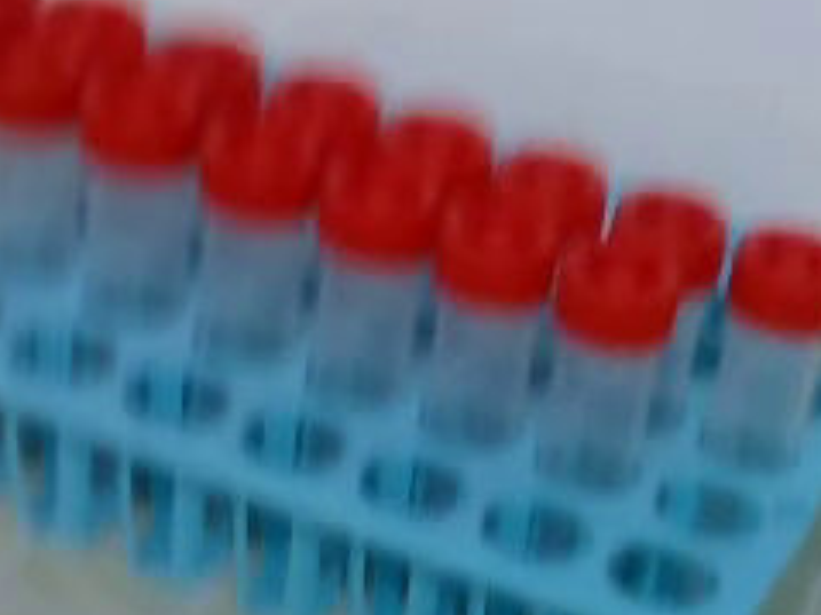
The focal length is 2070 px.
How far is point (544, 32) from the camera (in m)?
0.668
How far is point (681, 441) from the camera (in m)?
0.521
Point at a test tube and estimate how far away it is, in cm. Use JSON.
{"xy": [788, 273], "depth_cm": 49.0}
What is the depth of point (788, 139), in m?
0.659
